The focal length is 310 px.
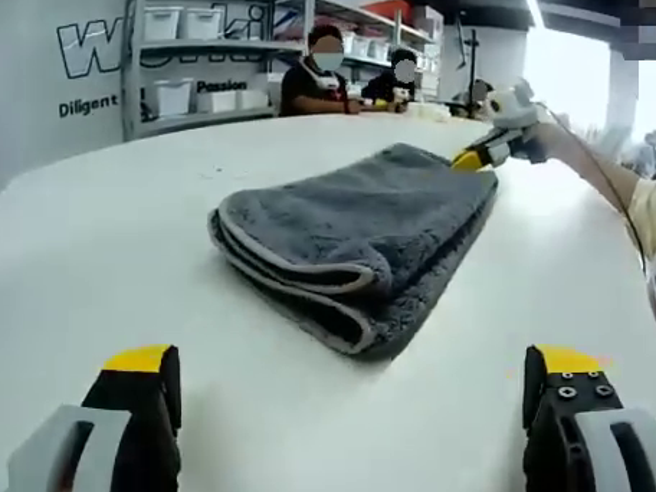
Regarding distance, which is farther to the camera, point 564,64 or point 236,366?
point 564,64

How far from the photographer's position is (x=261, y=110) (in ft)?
7.228

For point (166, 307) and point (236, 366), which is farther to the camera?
point (166, 307)

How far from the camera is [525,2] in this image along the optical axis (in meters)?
2.802

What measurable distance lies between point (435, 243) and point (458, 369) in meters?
0.097

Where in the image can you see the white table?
[58, 261]

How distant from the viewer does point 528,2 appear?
8.216ft

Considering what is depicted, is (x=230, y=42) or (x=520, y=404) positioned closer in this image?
(x=520, y=404)

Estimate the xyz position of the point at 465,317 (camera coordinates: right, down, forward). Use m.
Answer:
(0.087, 0.047, 0.179)

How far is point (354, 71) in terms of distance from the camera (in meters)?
3.533

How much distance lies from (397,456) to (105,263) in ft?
0.848

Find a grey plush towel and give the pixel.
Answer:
(360, 239)

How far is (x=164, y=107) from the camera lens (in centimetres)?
180.6

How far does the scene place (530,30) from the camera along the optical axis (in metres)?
3.518

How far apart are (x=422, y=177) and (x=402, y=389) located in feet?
0.983

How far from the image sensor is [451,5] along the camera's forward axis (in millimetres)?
3638

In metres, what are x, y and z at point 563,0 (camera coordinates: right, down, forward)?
(3.448, -3.551, 2.316)

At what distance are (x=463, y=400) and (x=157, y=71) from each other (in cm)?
280.7

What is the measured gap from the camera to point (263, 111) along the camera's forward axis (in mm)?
2233
